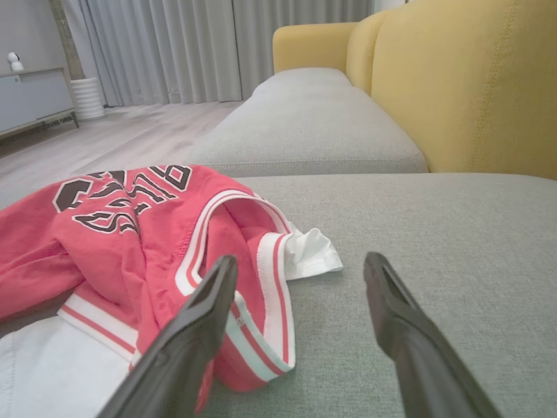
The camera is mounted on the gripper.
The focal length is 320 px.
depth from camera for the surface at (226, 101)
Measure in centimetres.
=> 385.1 cm
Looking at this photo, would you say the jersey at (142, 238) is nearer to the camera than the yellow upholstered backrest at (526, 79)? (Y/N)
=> Y
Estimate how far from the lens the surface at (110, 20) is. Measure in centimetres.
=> 360.1 cm
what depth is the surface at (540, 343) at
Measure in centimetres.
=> 18.5 cm
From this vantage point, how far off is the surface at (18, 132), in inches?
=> 109.0 in
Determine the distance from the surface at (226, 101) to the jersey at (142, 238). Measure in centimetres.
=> 384.7 cm
